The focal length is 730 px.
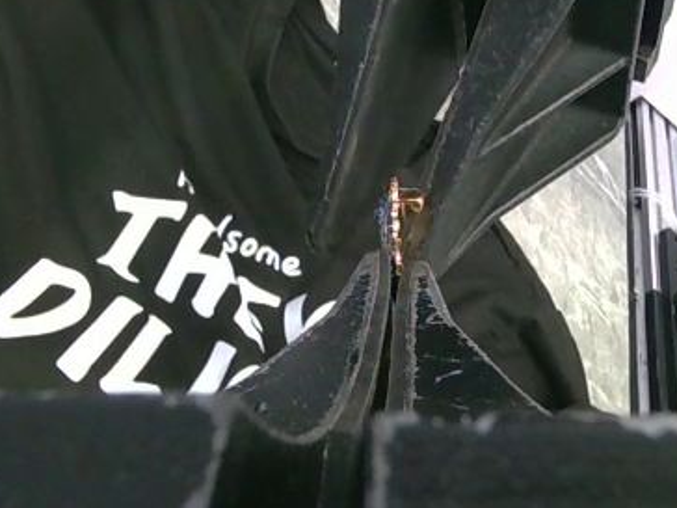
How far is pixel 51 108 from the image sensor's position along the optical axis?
0.35 metres

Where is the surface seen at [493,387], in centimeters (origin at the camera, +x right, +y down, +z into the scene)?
(1.8, 1.5, 8.3)

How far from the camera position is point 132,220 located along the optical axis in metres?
0.35

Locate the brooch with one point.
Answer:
(395, 203)

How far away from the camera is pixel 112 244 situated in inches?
13.55

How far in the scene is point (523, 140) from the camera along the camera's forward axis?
17.1 cm

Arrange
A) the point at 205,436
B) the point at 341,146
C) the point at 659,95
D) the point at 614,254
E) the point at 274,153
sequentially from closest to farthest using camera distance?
the point at 205,436, the point at 341,146, the point at 274,153, the point at 614,254, the point at 659,95

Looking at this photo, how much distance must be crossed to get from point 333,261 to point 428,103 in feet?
0.72

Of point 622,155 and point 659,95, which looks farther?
point 659,95

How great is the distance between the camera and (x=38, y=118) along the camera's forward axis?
13.52 inches

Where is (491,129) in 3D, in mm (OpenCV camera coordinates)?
(33, -27, 152)

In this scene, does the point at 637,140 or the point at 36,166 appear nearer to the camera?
the point at 36,166

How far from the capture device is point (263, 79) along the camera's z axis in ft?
1.39

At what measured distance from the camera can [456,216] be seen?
15.9 centimetres

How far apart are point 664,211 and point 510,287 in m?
0.30

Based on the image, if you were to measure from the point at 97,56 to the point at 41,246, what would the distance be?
0.346 feet

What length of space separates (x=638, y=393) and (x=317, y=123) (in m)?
0.32

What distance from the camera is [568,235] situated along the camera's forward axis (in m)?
0.57
